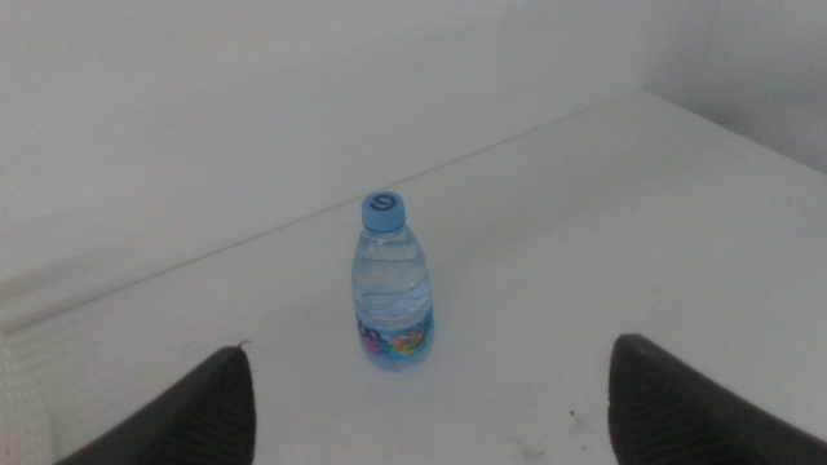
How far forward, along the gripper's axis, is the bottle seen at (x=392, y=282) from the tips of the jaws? 30.1 centimetres
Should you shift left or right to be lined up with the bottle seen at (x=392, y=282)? Left
